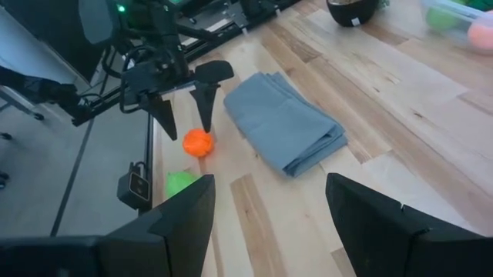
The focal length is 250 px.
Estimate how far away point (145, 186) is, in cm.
43.1
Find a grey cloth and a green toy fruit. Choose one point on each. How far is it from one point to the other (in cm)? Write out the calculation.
Grey cloth: at (293, 134), depth ≈ 36.3 cm
Green toy fruit: at (180, 180), depth ≈ 37.5 cm
Difference in the image plane ≈ 18.1 cm
Depth difference = 37.5 - 36.3 = 1.2 cm
Total distance = √(difference in the image plane² + depth difference²) = √(18.1² + 1.2²) = 18.1 cm
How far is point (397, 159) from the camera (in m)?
0.31
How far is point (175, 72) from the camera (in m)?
0.37
